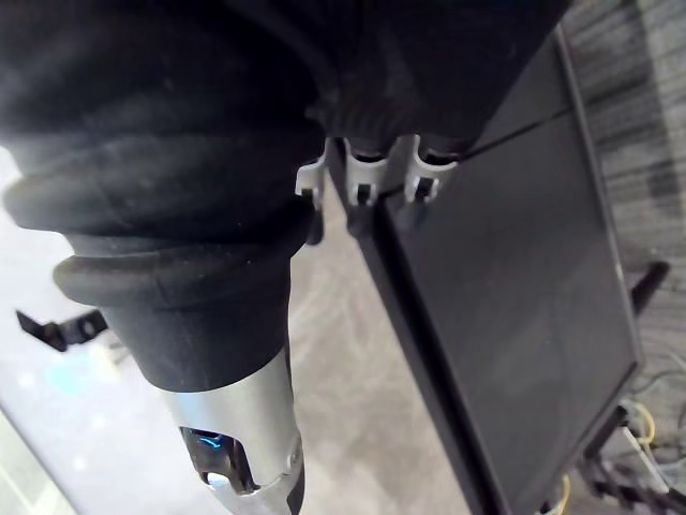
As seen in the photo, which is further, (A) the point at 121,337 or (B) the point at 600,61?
(B) the point at 600,61

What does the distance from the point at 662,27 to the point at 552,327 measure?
1.560ft

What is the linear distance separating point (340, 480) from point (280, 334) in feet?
0.844

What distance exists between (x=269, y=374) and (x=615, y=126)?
2.482 feet

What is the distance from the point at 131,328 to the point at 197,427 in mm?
30

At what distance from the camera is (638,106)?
532 mm

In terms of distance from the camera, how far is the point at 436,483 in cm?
32.3

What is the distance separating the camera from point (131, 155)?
0.151ft

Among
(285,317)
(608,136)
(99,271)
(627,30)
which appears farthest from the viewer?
(608,136)

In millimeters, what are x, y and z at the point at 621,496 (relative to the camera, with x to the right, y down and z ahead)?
(775, 617, 879)

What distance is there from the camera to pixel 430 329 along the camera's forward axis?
1.062 feet

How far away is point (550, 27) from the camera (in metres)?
0.060

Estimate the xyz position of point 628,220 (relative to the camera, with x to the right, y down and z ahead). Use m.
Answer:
(0.554, -0.095, 0.622)

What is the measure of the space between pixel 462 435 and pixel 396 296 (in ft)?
0.553

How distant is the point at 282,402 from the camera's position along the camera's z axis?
0.084m

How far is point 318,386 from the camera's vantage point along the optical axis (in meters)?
0.268

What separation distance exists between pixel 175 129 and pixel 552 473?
1.799ft

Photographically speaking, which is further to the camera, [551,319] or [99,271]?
[551,319]

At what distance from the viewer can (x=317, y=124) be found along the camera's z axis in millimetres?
65

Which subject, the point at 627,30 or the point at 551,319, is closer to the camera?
the point at 551,319

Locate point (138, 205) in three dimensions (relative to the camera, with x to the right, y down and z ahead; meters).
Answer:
(-0.030, -0.010, 0.049)

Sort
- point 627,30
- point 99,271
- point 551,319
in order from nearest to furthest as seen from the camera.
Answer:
point 99,271 < point 551,319 < point 627,30

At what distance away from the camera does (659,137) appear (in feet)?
1.736
